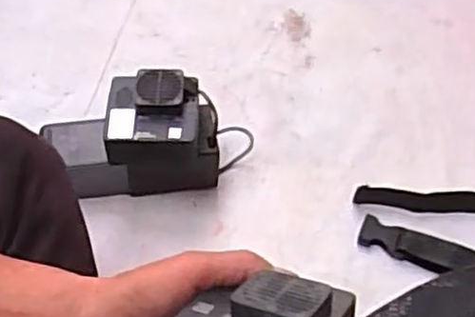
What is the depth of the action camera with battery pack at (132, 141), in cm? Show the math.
Edge pixels: (38, 133), (251, 134)
Real span ≈ 18.6 cm
Span in pixels = sqrt((251 - 38)^2 + (134 - 133)^2) = 213 px
Focal length ≈ 690 px
Distance = focal length * real span / span in pixels = 690 * 18.6 / 213 = 60.3 cm
